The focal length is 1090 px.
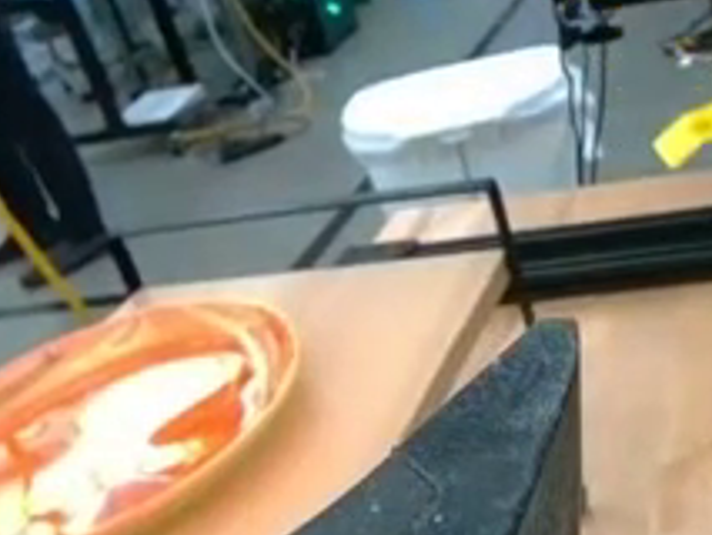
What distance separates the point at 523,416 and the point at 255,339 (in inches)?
14.26

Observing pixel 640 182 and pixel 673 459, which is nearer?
pixel 673 459

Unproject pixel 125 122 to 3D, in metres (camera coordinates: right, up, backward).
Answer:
(-0.855, 0.563, -4.372)

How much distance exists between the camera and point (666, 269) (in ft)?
2.274

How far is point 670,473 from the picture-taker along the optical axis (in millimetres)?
535

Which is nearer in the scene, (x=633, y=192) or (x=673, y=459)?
(x=673, y=459)

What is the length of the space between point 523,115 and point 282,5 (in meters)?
3.115

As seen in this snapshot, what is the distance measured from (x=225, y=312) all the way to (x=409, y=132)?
1.536 metres

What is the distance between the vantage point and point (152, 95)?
4554 mm

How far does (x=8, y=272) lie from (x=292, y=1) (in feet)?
6.067

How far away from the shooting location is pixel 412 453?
7.8 cm

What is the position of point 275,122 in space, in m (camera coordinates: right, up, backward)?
(-0.280, 0.544, -4.141)

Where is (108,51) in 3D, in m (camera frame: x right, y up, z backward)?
(-0.969, 0.876, -4.595)

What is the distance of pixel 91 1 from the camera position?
449.9 centimetres

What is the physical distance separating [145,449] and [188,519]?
52 millimetres

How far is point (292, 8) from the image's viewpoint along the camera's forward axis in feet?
15.776

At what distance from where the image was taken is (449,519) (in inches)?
2.66

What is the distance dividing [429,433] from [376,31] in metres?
4.978

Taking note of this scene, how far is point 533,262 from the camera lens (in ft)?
2.469

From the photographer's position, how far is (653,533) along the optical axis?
0.501 meters
